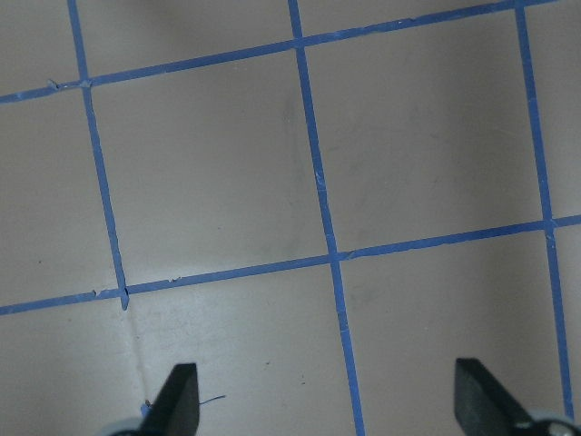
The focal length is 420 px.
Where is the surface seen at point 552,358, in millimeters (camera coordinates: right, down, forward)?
(293, 158, 474)

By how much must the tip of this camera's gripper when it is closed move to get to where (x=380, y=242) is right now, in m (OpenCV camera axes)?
(0.087, -0.030, 0.312)

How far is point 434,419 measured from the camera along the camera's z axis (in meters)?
0.486

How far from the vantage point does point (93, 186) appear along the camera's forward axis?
0.481m

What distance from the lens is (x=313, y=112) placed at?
46.4cm

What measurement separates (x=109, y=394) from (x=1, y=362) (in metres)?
0.137

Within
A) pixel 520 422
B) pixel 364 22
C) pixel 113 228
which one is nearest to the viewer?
pixel 520 422

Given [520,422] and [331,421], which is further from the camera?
[331,421]

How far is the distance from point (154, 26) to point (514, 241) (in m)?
0.461

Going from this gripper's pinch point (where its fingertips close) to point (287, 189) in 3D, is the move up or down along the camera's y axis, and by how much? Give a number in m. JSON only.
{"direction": "up", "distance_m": 0.090}

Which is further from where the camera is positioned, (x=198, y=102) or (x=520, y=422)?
(x=198, y=102)

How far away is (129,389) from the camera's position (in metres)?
0.498

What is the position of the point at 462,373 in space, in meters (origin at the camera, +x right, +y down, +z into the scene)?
(0.056, 0.051, 0.138)

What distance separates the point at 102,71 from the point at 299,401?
0.438 metres

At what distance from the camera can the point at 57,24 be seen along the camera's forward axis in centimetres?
46.8

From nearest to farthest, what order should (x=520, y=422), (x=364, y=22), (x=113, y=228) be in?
(x=520, y=422), (x=364, y=22), (x=113, y=228)

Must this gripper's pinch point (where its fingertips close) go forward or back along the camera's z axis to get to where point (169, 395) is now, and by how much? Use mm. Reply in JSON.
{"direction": "back", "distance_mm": 38}

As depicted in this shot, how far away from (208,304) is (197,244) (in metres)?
0.070

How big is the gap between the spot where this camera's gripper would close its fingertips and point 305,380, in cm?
35.3

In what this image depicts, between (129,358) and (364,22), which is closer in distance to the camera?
(364,22)

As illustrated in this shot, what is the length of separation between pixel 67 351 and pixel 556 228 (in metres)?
0.576

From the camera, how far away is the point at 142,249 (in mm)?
484

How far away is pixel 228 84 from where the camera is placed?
1.529 ft

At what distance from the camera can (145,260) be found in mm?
485

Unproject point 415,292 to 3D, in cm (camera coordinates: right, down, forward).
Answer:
(13.8, 8.4, 47.5)

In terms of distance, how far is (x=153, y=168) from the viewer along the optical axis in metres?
0.477

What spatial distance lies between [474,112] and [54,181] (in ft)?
1.562
